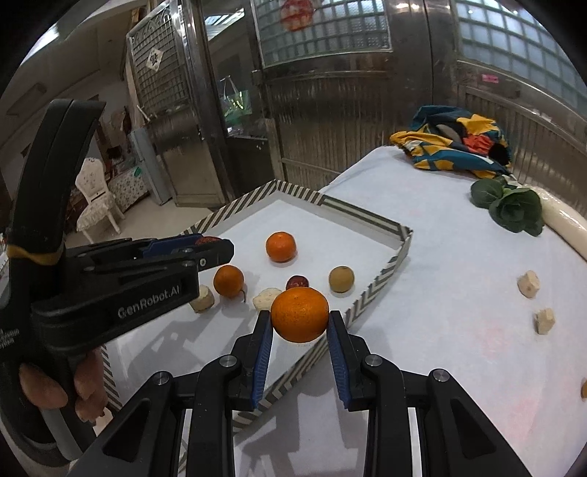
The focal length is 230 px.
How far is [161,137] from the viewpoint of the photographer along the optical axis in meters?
1.672

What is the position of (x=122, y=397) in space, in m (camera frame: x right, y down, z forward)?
(-0.175, 0.139, 0.148)

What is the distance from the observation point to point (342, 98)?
64.9 centimetres

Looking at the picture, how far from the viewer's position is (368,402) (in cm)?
6.4

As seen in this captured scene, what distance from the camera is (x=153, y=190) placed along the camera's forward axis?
220.6 cm

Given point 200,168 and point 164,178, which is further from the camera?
point 164,178

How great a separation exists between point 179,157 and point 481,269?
7.524 ft

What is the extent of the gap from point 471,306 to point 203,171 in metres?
2.084

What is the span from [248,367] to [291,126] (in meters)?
1.080

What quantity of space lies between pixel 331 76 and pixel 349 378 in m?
0.890

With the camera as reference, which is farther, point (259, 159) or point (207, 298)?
point (259, 159)

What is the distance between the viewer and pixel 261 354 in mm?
88

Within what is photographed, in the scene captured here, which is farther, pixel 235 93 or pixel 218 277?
pixel 235 93

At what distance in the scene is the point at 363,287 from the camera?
0.217 metres

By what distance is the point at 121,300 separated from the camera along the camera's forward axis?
0.066 meters

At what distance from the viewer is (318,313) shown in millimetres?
112

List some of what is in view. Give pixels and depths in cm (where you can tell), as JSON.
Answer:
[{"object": "chair", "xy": [97, 198]}, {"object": "green leafy vegetable", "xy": [514, 209]}, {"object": "colourful cloth", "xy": [459, 147], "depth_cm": 34.8}, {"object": "brown round fruit", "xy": [341, 279], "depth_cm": 20.5}, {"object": "orange", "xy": [300, 319], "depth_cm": 10.9}]

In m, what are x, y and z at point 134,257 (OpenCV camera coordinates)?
(-0.121, -0.002, 0.141)
